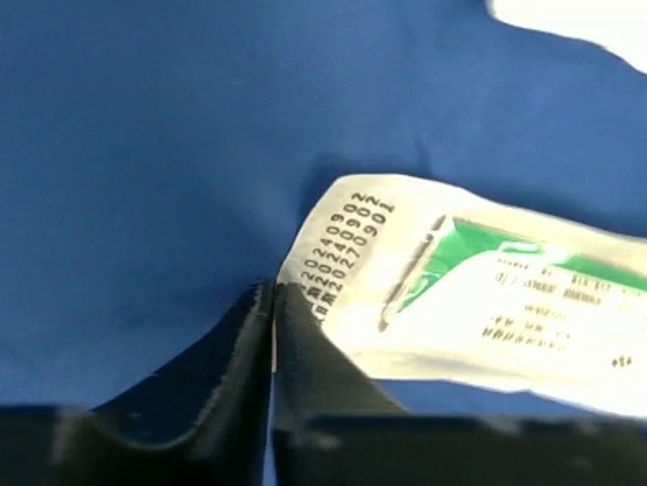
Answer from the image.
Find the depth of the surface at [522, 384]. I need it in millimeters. roughly 184mm
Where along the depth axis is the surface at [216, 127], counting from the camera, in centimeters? roughly 12.4cm
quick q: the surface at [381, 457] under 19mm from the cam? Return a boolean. false
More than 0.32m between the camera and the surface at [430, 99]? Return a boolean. false
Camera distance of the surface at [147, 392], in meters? roughly 0.083m
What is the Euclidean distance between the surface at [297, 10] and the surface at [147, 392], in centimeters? roughly 7.2cm
